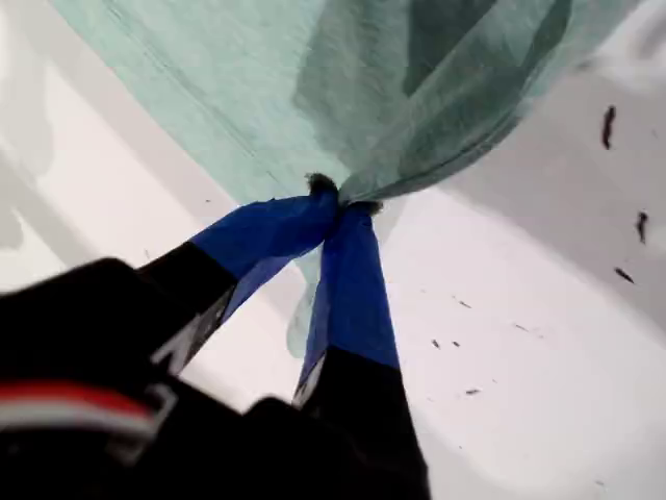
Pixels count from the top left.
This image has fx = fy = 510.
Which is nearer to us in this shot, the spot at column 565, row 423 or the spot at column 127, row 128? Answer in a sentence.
Pretty sure it's the spot at column 565, row 423.
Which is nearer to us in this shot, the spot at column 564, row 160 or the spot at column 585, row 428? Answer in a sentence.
Pretty sure it's the spot at column 564, row 160.
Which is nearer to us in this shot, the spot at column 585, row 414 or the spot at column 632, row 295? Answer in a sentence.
Pretty sure it's the spot at column 632, row 295.
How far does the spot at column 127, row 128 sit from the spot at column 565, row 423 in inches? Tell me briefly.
~9.0 inches
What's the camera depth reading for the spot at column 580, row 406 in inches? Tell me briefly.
Roughly 7.4 inches.
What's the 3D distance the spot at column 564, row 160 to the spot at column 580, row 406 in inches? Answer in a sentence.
It's about 3.8 inches.
